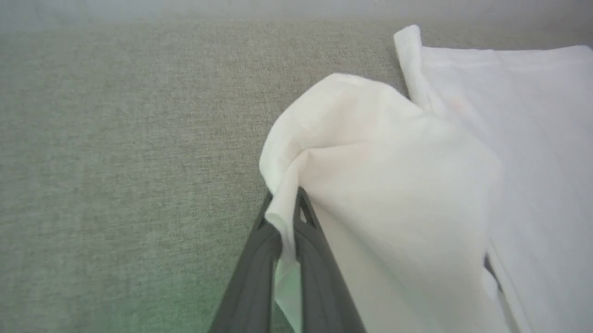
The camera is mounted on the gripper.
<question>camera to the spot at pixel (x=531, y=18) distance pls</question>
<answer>About 265 mm.</answer>
